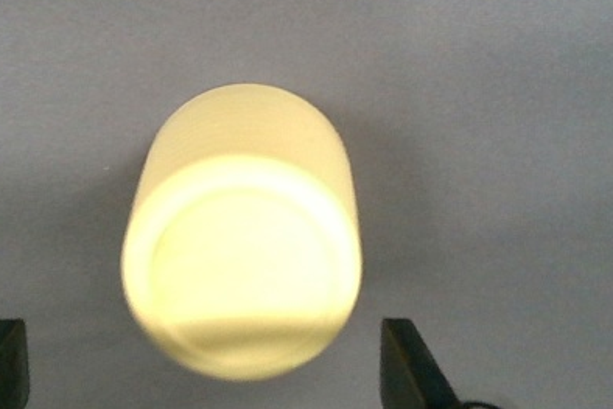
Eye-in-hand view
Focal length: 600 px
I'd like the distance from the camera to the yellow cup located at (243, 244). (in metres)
about 0.137 m
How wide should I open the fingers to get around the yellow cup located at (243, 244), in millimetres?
about 57 mm
